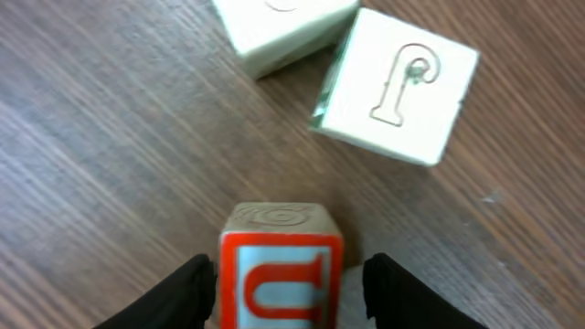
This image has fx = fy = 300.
Prompt: Guess how far the surface at (407, 309) is from the lens. I need it in mm. Use a full sentence.
Response: In camera coordinates, the surface at (407, 309) has a depth of 68 mm.

Prompt: Guess how far the surface at (572, 143) is from the lens. I need it in mm. Use a full sentence.
Response: In camera coordinates, the surface at (572, 143) has a depth of 104 mm.

Prompt: Guess how far the surface at (425, 74) is from the lens. I need it in mm. Use a full sentence.
Response: In camera coordinates, the surface at (425, 74) has a depth of 69 mm.

Prompt: Guess how far the surface at (187, 315) is from the lens. I need it in mm. Use a full sentence.
Response: In camera coordinates, the surface at (187, 315) has a depth of 77 mm.

Prompt: Guess how far the surface at (256, 194) is from the lens. I need it in mm. Use a full sentence.
Response: In camera coordinates, the surface at (256, 194) has a depth of 101 mm.

Prompt: Guess how far the surface at (480, 166) is from the lens. I need it in mm. Use a full sentence.
Response: In camera coordinates, the surface at (480, 166) has a depth of 104 mm.

Prompt: Estimate depth: the surface at (158, 209). I need it in mm. Use a full sentence.
Response: The surface at (158, 209) lies at roughly 101 mm from the camera.

